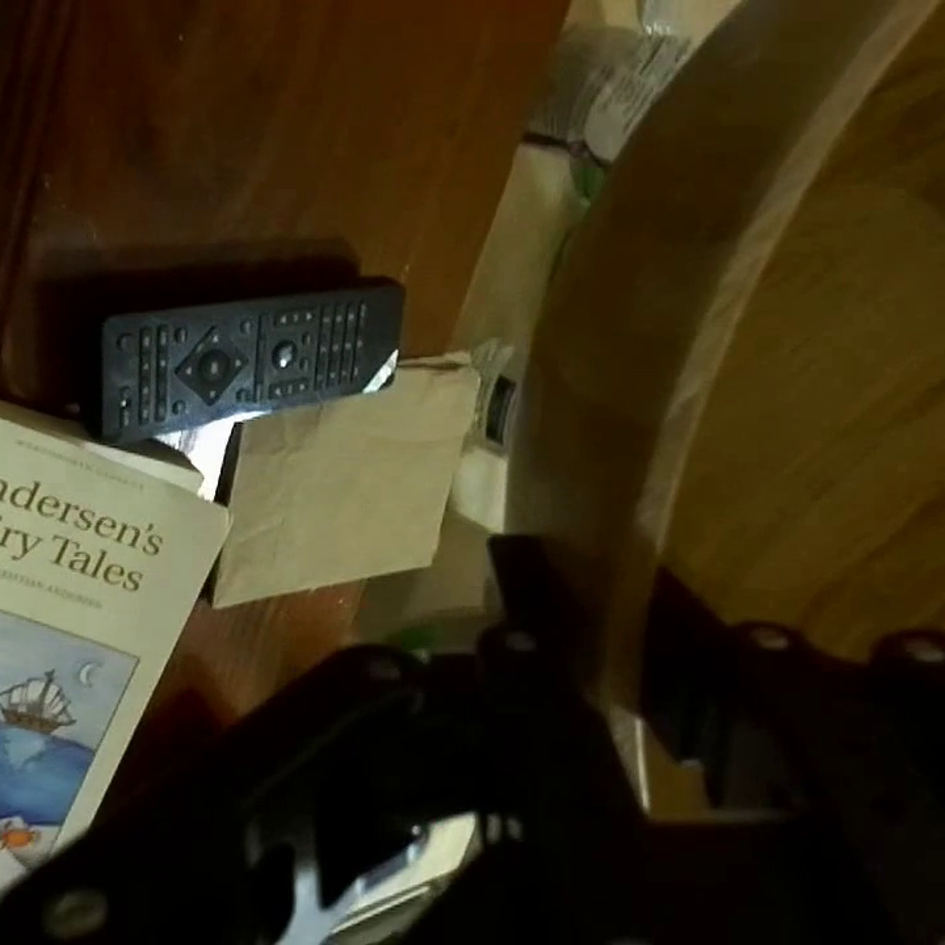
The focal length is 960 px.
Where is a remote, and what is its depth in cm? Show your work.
Pixel: (206, 362)
Edges: (236, 302), (250, 414)
Apparent span = √((250 − 236)² + (414 − 302)²) = 113 px
Physical span ≈ 5.1 cm
Depth = focal length × physical span / apparent span = 960 × 5.1 / 113 = 43.3 cm
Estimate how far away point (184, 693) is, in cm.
52.3
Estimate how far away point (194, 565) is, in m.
0.40
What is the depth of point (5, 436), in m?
0.35
